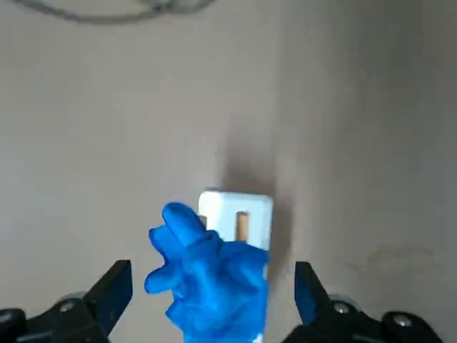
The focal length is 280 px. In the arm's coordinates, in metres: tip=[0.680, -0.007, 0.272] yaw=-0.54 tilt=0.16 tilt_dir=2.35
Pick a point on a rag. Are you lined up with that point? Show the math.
Rag: pixel (210, 275)
Going straight down, the gripper lands at: (255, 194)
Gap right in the image: about -0.025 m
Gap up in the image: about -0.048 m
Image right, in the arm's axes = (cos(yaw), sin(yaw)) = (cos(-0.54), sin(-0.54)) = (0.858, -0.514)
Image up, in the arm's axes = (-sin(yaw), cos(yaw)) = (0.514, 0.858)
Move = gap right * image right + gap up * image up = -0.025 * (0.858, -0.514) + (-0.048) * (0.514, 0.858) = (-0.046, -0.028) m
Goal = tip + move = (0.680, -0.007) + (-0.046, -0.028) = (0.634, -0.035) m
Length of the move = sqrt((-0.046)^2 + (-0.028)^2) = 0.054 m
Lined up (within 0.02 m)? 0.054 >= 0.02, so no
